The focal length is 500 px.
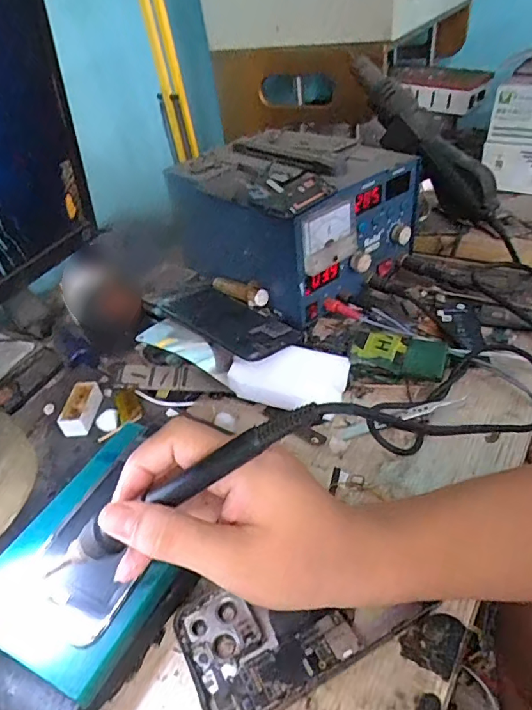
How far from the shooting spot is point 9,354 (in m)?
0.528

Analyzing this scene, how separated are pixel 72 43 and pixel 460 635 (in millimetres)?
882

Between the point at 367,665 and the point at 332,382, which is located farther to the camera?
the point at 332,382

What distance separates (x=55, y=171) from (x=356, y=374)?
0.389 meters

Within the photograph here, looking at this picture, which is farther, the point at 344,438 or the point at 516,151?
the point at 516,151

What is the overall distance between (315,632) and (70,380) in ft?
1.047

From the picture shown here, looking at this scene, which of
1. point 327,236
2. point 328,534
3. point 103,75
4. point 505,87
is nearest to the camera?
point 328,534

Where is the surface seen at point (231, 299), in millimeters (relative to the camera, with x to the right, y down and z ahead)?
(-37, -60, 540)

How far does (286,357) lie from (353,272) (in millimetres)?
152

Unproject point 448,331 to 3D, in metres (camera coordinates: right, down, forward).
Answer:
(0.179, -0.023, 0.487)

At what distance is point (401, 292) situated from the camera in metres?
0.533

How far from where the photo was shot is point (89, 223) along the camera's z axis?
1.982ft

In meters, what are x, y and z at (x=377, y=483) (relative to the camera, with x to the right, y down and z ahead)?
(0.084, 0.096, 0.372)

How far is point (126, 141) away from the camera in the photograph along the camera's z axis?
2.853 ft

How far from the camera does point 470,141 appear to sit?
1001mm

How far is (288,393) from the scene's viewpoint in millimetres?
421

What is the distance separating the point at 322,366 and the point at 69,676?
0.284 metres

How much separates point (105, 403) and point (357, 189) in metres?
0.312

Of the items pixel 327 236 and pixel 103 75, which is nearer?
pixel 327 236

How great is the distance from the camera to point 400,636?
0.957ft

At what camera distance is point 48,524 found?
13.10 inches

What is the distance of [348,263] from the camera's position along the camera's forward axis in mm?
518

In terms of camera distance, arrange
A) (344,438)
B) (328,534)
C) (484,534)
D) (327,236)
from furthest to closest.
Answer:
(327,236)
(344,438)
(484,534)
(328,534)
